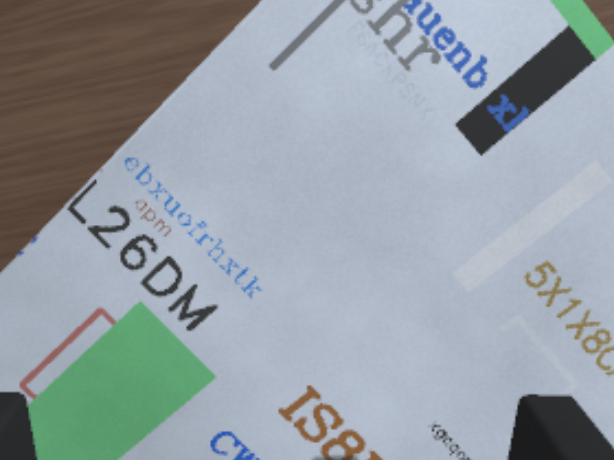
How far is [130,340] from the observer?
0.533 ft

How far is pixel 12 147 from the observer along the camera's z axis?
168 mm

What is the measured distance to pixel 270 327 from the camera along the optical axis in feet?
0.52

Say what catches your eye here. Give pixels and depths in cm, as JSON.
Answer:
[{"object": "book", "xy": [358, 303], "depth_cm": 15.6}]

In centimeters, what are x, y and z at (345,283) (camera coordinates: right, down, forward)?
(1.0, 1.4, 15.5)

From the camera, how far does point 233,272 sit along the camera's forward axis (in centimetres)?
15.6

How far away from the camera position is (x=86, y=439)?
0.17m

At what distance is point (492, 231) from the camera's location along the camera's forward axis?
0.15m

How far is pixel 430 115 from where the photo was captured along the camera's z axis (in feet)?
0.48

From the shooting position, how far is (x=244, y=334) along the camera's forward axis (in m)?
0.16
